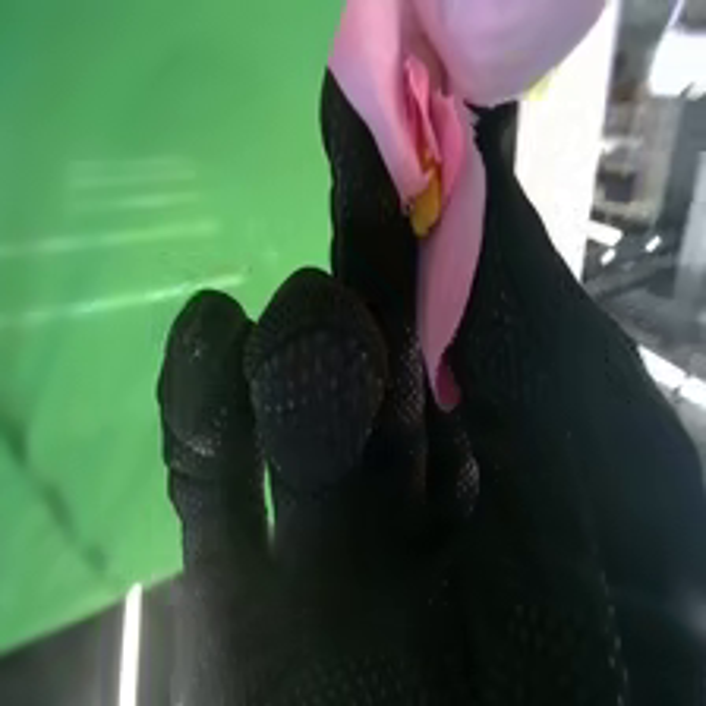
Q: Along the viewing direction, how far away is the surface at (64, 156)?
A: 0.894 meters.
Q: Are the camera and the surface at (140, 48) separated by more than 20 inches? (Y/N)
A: Y.
